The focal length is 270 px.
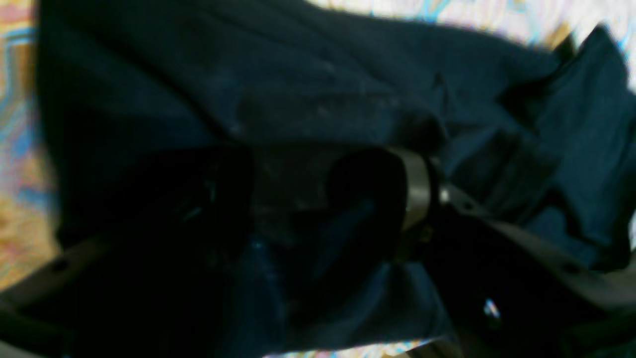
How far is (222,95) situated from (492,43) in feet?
0.503

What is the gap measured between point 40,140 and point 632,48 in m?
0.395

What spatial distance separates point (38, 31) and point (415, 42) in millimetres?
152

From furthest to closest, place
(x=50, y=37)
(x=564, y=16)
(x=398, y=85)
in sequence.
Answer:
(x=564, y=16) > (x=398, y=85) > (x=50, y=37)

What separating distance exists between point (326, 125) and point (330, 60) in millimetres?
29

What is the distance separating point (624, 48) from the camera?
0.710ft

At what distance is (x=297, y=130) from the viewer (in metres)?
0.117

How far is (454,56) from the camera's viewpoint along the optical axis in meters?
0.147

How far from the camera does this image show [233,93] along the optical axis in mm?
106

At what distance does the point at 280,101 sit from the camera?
0.113 m

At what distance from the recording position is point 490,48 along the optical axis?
0.153 metres

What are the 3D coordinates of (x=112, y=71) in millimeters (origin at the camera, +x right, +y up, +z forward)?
(-71, 37, 91)

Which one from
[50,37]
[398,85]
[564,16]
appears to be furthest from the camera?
[564,16]

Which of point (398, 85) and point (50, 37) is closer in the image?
point (50, 37)

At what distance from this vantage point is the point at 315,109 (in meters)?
0.118

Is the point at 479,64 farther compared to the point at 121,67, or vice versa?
the point at 479,64

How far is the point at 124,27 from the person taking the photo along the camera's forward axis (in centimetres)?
8.9

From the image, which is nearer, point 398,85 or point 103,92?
point 103,92

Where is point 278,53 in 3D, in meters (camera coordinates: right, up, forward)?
(-0.018, 0.052, 0.110)

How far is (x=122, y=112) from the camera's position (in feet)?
0.304

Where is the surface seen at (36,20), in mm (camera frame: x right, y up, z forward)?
(-98, 55, 89)

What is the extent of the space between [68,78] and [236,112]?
0.174 ft

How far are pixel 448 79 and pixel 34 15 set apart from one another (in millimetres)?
178
